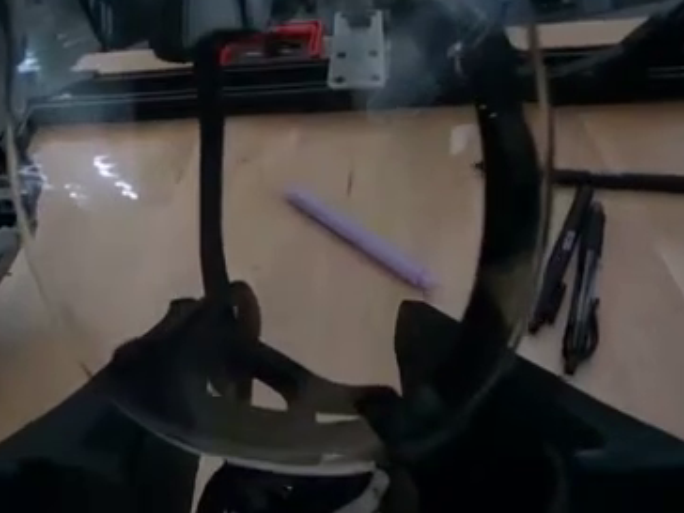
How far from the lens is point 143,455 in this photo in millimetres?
61

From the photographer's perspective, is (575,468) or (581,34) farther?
(581,34)

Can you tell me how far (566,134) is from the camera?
0.476 metres

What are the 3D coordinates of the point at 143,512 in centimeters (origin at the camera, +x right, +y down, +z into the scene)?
(-2.1, 2.7, 6.2)

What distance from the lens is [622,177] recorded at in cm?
42.1

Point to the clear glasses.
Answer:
(262, 168)

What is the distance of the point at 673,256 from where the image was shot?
1.214ft

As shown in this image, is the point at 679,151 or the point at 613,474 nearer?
the point at 613,474

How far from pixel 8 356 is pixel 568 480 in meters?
0.338

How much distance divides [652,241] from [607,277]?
4.5 centimetres

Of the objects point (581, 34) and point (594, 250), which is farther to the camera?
point (581, 34)

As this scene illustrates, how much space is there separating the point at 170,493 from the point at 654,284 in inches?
13.26

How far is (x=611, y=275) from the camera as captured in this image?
36.0 cm

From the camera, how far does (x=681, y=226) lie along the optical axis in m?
0.389

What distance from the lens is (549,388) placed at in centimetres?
7.8

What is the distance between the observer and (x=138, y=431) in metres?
0.066

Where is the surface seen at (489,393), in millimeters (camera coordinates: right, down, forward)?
(17, 16, 77)
